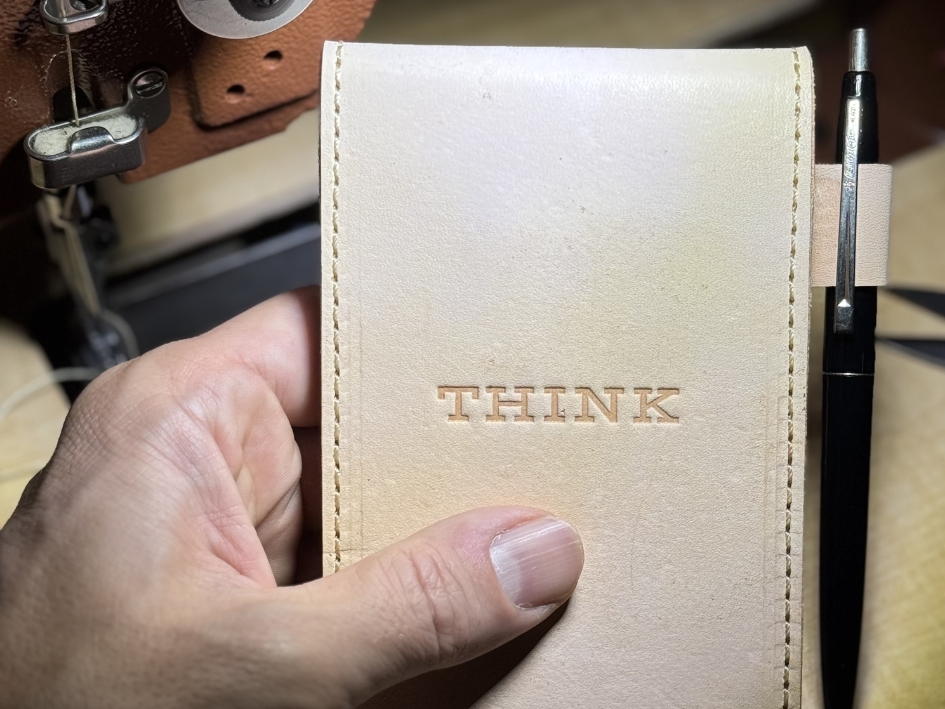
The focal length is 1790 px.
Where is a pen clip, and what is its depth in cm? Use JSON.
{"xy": [846, 225], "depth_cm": 33.5}
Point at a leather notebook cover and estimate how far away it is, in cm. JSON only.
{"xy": [577, 380], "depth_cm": 32.6}
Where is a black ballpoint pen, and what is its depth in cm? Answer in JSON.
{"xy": [844, 409], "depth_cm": 34.8}
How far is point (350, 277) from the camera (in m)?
0.33
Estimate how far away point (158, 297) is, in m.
0.42
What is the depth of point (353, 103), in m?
0.33
